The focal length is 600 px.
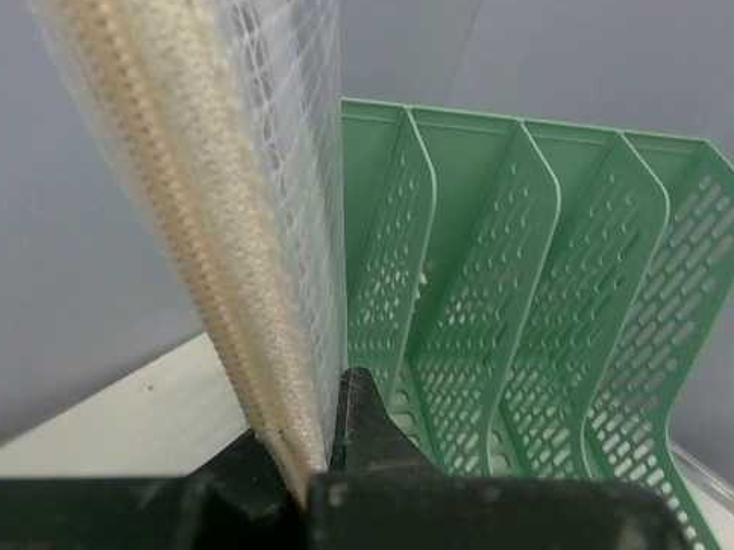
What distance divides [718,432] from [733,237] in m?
0.280

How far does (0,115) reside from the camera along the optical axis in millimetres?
304

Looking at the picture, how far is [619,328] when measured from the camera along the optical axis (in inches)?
16.17

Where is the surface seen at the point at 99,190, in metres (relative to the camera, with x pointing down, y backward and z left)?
(-0.054, -0.380, 0.171)

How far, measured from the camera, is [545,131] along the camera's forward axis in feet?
1.358

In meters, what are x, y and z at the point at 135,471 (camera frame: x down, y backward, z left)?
(0.152, -0.447, 0.178)

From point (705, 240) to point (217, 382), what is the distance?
16.13 inches

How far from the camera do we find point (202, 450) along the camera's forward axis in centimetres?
47.2

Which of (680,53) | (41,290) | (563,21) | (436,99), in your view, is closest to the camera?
(41,290)

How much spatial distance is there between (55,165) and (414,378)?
35.0cm

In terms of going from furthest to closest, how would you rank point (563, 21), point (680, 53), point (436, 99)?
point (436, 99), point (563, 21), point (680, 53)

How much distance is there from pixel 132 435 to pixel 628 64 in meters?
0.517

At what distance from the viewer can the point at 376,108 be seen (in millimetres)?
373

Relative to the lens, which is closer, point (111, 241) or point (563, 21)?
point (111, 241)

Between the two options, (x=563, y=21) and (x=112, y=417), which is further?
(x=563, y=21)

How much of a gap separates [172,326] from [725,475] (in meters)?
0.584

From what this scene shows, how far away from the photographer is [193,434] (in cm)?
48.0

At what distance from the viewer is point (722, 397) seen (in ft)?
1.914

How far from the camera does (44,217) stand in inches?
14.20

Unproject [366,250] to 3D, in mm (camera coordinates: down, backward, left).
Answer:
(-17, -439, 1)

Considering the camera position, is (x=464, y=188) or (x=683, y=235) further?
(x=683, y=235)

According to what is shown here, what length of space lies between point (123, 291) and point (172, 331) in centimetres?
8.8

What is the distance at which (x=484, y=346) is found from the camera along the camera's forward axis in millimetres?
436
